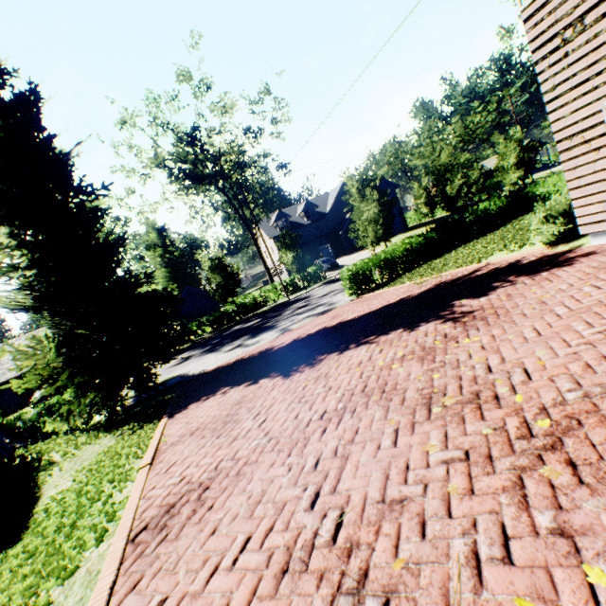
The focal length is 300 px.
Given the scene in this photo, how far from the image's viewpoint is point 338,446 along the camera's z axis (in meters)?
3.42

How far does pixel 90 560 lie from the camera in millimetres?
3344

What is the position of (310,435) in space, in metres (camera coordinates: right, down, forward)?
(0.09, 1.70, 3.90)

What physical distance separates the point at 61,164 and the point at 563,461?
14.7 metres

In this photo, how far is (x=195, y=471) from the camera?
4262 mm

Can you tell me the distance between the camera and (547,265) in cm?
641

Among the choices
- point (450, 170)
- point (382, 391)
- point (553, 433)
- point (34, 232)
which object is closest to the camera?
point (553, 433)

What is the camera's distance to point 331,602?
1.90 metres

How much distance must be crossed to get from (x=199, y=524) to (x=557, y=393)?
373cm

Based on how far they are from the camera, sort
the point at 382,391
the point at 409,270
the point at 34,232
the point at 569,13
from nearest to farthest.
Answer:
the point at 382,391 → the point at 569,13 → the point at 34,232 → the point at 409,270

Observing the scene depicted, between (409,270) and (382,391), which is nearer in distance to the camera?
(382,391)

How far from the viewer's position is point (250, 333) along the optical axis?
789 inches

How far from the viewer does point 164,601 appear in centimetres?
242

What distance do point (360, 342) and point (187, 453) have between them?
4.07m

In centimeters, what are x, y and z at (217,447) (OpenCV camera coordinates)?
(-133, 224, 470)

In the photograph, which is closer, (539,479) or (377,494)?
(539,479)

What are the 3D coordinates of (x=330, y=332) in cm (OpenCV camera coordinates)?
(89, 95, 961)

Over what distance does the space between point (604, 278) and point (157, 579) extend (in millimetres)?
6848

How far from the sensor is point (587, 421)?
2.37m

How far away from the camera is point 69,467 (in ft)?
24.2

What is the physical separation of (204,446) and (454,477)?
3919 mm

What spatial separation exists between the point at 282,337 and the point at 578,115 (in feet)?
39.1

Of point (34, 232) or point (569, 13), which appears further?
point (34, 232)
